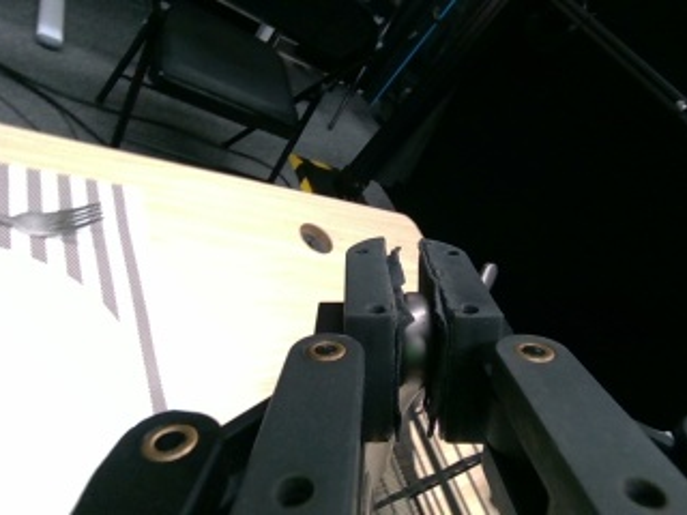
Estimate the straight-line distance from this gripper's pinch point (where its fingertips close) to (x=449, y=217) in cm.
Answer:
158.3

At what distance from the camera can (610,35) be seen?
116.1 centimetres

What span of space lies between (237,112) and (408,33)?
1.516 metres

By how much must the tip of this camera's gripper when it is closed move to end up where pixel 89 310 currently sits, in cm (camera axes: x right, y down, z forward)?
(-18.9, 3.0, 21.3)

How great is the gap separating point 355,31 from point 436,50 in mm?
1411

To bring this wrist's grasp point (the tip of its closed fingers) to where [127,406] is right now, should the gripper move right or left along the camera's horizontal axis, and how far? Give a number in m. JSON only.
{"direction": "left", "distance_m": 0.152}

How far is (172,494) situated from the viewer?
0.164ft

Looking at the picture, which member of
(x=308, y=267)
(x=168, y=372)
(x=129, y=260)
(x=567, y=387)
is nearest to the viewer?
(x=567, y=387)

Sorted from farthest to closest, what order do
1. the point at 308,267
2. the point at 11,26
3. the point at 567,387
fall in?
1. the point at 11,26
2. the point at 308,267
3. the point at 567,387

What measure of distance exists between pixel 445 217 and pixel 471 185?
0.501 feet

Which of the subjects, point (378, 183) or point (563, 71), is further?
point (378, 183)

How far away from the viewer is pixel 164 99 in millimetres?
1640

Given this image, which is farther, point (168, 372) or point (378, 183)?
point (378, 183)

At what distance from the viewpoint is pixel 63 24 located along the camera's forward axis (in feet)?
5.062

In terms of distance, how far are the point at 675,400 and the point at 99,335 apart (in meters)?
1.175

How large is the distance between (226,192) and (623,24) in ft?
3.876

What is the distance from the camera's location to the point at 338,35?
1.069 meters

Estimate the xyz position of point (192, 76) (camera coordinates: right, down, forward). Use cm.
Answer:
(-34.2, -41.2, 106.4)

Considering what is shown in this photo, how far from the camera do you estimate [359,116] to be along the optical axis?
2.616 metres

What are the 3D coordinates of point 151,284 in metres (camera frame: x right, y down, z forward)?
(-0.165, 0.023, 0.406)

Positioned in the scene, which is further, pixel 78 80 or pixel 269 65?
pixel 78 80

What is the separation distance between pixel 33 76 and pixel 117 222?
1.277 meters

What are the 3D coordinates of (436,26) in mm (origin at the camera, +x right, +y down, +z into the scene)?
(459, -1129, 2243)

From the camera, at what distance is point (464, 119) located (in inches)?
63.61

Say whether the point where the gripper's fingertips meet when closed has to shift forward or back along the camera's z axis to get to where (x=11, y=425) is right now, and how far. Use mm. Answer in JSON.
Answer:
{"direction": "forward", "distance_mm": 169}

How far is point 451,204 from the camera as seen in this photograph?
64.42 inches

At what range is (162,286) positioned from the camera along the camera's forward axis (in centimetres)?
41.2
